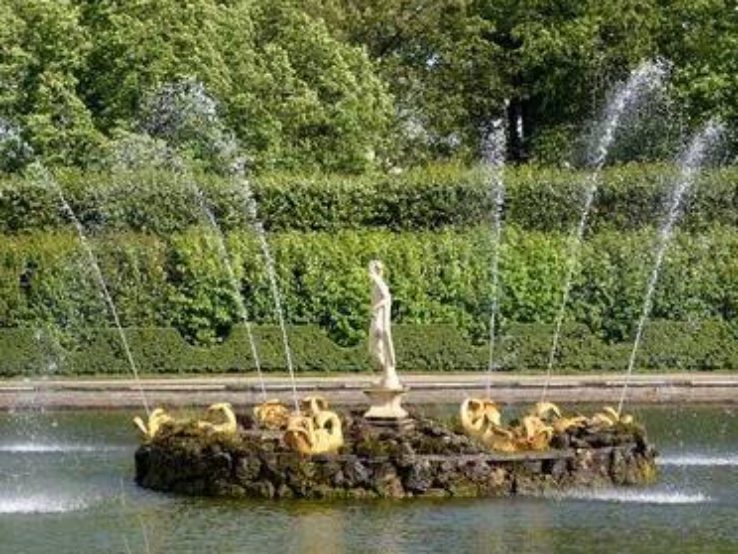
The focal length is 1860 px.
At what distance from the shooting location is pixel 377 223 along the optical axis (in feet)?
174

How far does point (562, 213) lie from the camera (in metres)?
52.8

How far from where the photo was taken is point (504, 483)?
26209mm

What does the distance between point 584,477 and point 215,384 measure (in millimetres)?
17671

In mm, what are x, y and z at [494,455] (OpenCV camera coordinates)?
(1774, 2516, 26276)

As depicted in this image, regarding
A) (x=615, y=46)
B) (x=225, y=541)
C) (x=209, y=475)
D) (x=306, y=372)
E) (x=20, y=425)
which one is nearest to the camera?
(x=225, y=541)

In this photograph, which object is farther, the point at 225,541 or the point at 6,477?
the point at 6,477

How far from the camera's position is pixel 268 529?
22960 mm

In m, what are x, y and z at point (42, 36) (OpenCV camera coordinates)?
(-9.89, -7.28, 56.28)

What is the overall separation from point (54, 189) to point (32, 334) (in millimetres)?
5599

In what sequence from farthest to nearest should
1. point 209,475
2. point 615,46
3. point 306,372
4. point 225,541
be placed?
1. point 615,46
2. point 306,372
3. point 209,475
4. point 225,541

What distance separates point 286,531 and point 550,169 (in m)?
32.8

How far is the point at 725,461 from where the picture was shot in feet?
100

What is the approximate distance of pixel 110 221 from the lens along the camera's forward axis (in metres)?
50.7

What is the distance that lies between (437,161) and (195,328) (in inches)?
998

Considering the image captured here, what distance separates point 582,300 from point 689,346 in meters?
3.14

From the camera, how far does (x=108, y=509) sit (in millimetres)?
24728

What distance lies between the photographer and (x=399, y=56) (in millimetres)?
73226

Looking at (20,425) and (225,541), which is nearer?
(225,541)

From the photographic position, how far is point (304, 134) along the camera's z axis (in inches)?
2362

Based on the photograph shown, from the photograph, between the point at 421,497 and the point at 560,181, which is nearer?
the point at 421,497

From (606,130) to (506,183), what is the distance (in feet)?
47.5

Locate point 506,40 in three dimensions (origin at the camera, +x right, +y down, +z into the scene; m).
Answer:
(5.33, -9.13, 72.60)
